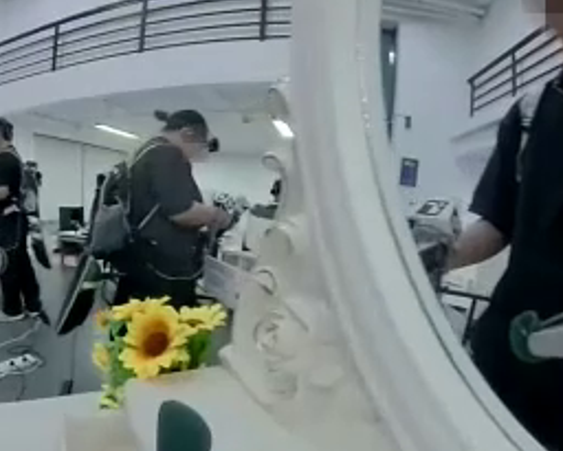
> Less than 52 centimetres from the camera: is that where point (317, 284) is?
Yep.
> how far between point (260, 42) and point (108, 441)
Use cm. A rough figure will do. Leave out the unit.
410
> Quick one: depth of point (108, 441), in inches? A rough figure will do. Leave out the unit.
11
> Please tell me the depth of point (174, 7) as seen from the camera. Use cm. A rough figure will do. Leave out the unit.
377
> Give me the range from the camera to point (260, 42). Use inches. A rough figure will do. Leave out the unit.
145
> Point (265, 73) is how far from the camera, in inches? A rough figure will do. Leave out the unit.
145
